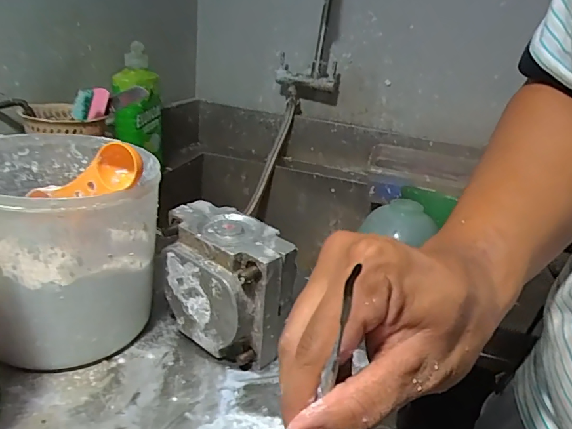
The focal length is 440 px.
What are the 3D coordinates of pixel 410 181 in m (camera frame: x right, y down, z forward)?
(0.215, -0.057, 0.760)

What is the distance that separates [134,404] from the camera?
1.134ft

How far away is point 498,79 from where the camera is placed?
2.870 feet

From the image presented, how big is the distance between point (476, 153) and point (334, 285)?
80.1 cm

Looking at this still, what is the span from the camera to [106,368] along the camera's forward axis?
1.230 ft

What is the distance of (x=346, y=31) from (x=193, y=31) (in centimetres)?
33.2

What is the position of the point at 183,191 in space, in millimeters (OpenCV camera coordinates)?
(-196, -43, 851)

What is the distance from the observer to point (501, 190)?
0.292 metres

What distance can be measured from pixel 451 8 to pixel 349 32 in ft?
0.688

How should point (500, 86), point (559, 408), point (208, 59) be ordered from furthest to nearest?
1. point (208, 59)
2. point (500, 86)
3. point (559, 408)

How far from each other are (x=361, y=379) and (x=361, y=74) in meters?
0.852

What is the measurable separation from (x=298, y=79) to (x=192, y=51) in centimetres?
29.5

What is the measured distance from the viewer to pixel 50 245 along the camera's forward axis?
12.23 inches

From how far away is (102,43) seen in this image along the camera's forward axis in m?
0.687

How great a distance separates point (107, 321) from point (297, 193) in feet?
1.966

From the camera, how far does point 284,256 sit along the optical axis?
35.9cm

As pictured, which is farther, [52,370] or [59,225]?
[52,370]

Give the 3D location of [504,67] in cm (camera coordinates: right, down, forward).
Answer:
(42.7, -28.7, 86.3)

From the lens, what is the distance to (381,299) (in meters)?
0.193

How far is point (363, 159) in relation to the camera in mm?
951

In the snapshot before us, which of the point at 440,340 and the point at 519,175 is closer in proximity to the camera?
the point at 440,340

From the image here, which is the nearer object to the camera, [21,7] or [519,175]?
[519,175]

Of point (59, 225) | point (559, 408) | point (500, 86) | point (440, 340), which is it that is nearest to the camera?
point (440, 340)
